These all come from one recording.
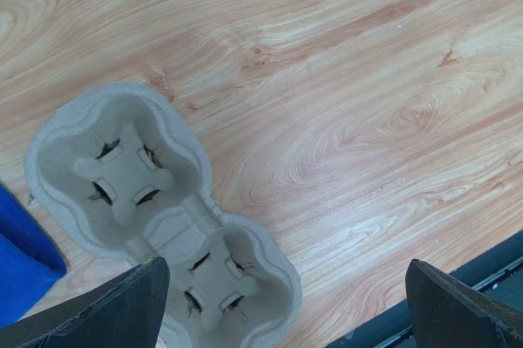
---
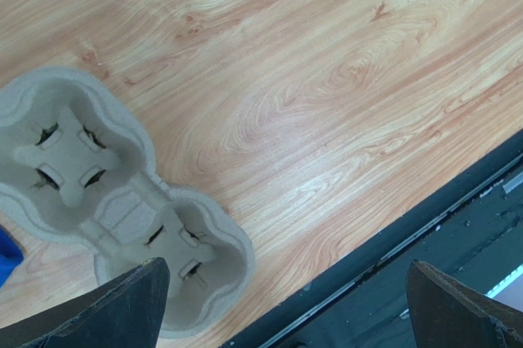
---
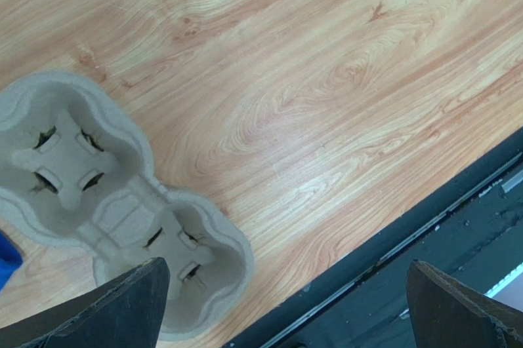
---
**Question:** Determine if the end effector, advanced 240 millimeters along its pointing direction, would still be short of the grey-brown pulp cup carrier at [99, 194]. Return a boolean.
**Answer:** False

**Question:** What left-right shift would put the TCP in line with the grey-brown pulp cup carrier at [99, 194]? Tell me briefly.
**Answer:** Maybe 139 millimeters left.

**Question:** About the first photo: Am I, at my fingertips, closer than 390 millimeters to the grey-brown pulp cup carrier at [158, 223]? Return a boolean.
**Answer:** True

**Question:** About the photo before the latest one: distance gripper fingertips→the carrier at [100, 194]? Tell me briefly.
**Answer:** approx 213 millimeters

